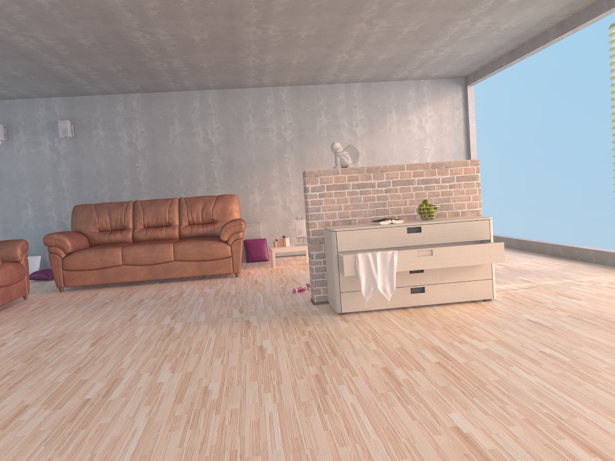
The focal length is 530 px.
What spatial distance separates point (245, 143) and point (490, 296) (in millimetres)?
4735

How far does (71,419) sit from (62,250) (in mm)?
4038

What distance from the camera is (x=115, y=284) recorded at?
614 cm

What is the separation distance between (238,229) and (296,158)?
2150mm

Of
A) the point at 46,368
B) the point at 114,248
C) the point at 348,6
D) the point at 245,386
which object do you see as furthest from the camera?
the point at 114,248

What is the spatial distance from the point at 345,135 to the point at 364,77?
88 cm

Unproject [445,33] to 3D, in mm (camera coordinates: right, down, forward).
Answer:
(1465, -2081, 5636)

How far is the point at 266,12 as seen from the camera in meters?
4.63

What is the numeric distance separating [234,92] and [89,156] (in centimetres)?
222

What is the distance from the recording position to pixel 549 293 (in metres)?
4.02

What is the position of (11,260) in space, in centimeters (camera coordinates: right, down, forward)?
(-296, 30, 534)

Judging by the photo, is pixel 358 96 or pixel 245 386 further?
pixel 358 96

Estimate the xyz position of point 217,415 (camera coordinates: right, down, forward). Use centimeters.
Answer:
(-36, 74, 214)

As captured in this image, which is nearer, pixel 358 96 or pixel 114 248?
pixel 114 248

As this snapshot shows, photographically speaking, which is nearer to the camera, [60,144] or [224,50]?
[224,50]

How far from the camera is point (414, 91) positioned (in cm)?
790

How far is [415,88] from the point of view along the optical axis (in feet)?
25.9

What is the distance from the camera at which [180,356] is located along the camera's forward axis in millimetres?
3006

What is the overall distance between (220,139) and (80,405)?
568 centimetres

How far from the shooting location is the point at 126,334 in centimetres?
365

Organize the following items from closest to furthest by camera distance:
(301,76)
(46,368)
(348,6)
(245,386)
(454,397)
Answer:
(454,397)
(245,386)
(46,368)
(348,6)
(301,76)

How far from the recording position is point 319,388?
2355 mm

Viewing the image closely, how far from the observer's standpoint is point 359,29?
17.3ft
